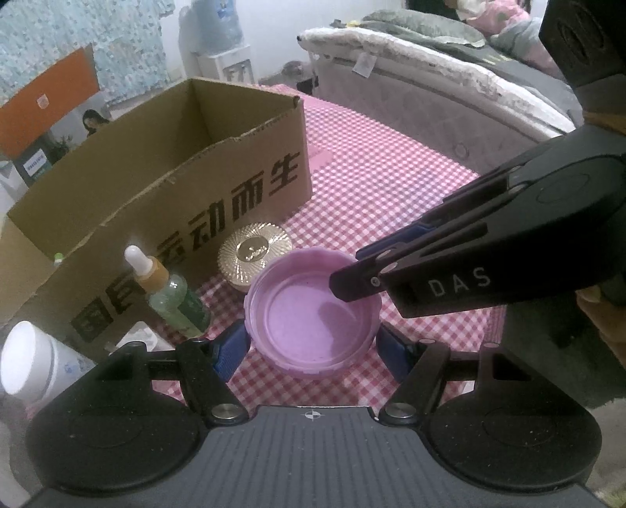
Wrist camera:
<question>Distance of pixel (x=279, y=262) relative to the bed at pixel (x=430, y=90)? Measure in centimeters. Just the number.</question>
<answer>55.1</answer>
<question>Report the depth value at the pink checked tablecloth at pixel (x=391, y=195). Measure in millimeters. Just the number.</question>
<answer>283</answer>
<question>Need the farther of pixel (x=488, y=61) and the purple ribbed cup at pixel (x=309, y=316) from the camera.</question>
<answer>pixel (x=488, y=61)</answer>
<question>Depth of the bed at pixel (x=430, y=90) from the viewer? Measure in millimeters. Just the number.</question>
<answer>497</answer>
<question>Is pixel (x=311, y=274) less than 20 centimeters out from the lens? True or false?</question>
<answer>true</answer>
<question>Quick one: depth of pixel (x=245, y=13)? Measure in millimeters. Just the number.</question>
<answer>1330</answer>
